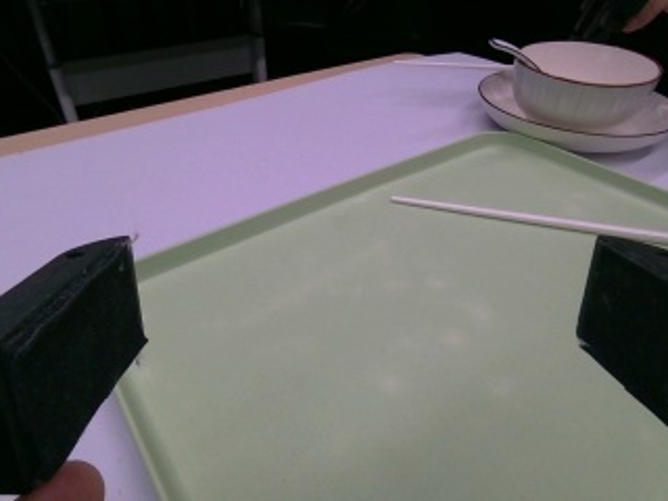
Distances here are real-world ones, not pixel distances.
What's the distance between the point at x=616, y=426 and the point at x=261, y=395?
0.157 m
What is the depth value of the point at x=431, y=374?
0.217 m
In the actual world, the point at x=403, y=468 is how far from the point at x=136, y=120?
0.424 m
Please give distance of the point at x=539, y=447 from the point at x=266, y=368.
0.125 m
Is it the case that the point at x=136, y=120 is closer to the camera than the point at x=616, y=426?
No
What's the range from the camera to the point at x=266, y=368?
0.219 m
